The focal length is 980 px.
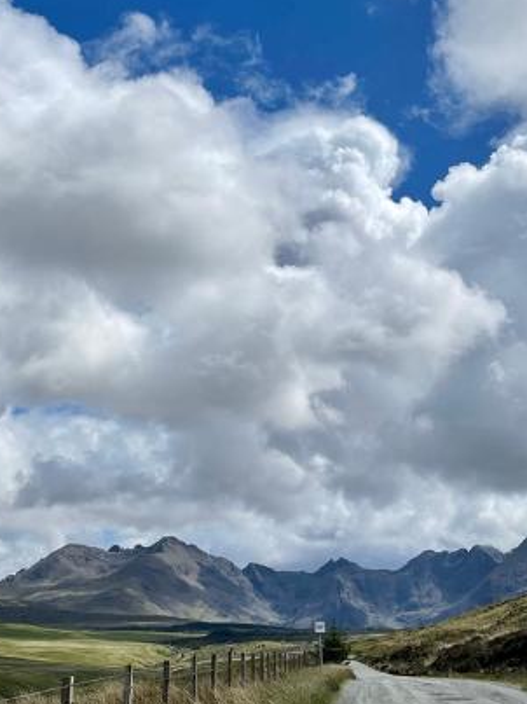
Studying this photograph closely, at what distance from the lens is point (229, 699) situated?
856 inches

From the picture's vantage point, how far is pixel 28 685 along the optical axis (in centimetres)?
3948

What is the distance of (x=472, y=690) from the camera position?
38378 millimetres

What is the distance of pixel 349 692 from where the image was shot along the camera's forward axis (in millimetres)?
40145

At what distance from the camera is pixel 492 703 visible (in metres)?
30.8

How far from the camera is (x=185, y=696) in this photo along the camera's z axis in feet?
66.9

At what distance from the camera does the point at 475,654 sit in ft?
202

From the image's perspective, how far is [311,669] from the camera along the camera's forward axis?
52.0 metres

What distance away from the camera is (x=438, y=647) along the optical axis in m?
77.6
